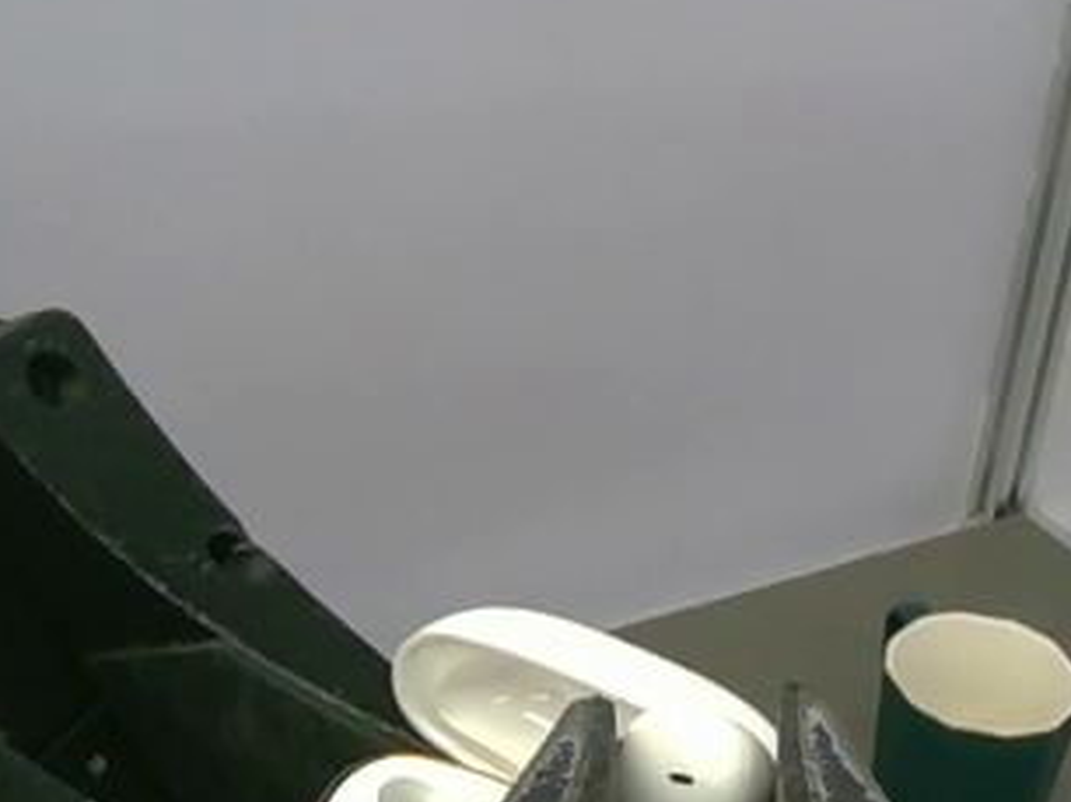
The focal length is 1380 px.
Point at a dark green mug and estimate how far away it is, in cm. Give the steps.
Location: (978, 709)
Edges: (880, 711), (1060, 771)
Apparent size = sqrt((1060 - 880)**2 + (771 - 711)**2) = 190 px
Actual size ~ 7.9 cm
Depth = focal length * actual size / apparent size = 1380 * 7.9 / 190 = 57.4 cm
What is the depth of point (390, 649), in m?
0.762
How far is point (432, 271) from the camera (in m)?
0.659
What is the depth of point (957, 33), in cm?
75.3
